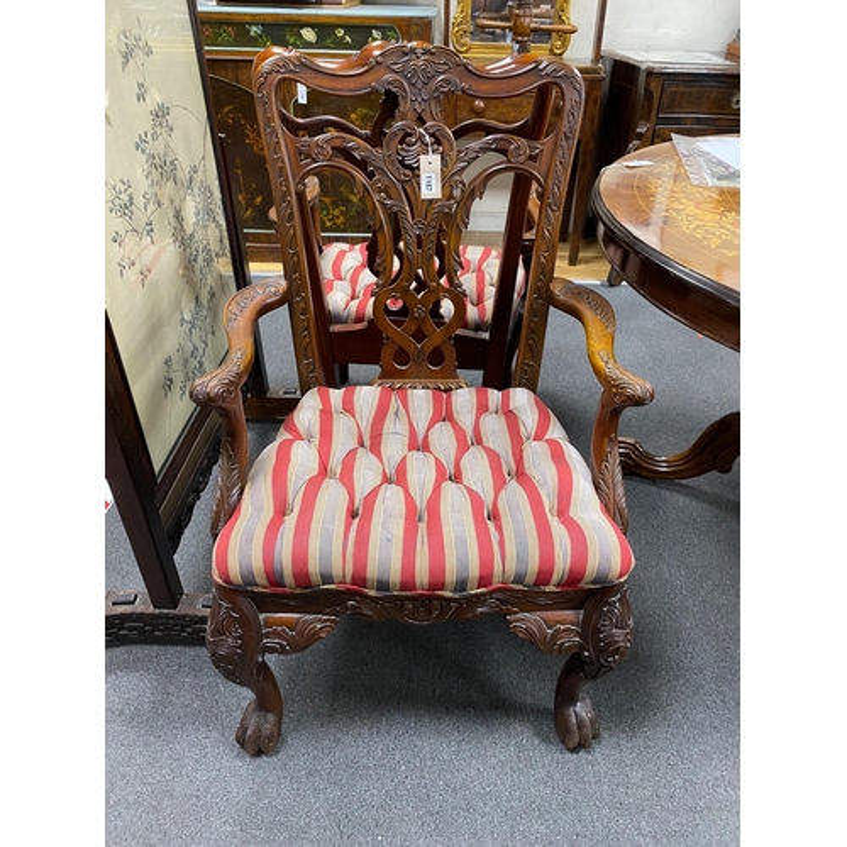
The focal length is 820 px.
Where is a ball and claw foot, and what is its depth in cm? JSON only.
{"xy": [258, 729], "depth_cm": 155.6}
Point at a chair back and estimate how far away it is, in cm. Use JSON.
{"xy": [424, 202], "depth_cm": 155.3}
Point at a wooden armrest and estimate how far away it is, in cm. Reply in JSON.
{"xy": [232, 385], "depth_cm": 136.3}
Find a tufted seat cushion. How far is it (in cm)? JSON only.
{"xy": [420, 498], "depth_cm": 142.6}
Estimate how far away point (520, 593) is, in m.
1.357
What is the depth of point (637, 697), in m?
1.696
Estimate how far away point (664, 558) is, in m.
2.013
